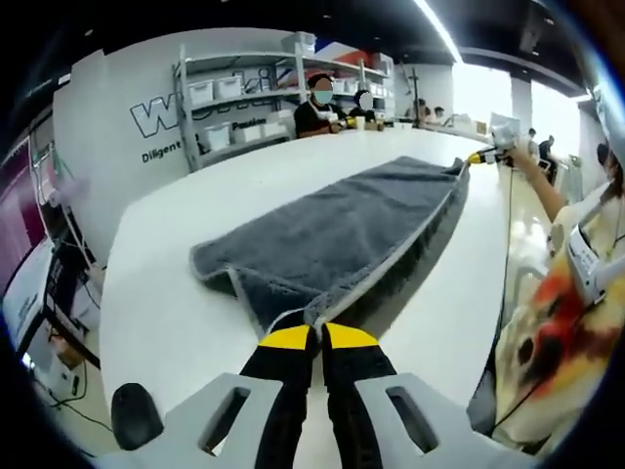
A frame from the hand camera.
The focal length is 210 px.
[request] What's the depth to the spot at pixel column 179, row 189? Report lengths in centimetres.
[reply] 67.9
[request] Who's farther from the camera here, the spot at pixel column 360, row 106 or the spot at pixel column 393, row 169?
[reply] spot at pixel column 360, row 106
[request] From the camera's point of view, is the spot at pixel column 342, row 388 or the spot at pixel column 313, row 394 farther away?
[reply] spot at pixel column 313, row 394
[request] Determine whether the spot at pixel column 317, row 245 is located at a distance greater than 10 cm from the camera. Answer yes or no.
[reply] Yes
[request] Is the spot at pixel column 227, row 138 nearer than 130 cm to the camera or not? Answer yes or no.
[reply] No
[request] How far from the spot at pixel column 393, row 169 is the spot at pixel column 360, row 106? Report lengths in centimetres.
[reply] 216.9
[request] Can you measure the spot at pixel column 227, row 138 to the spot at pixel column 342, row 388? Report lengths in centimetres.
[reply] 252.0
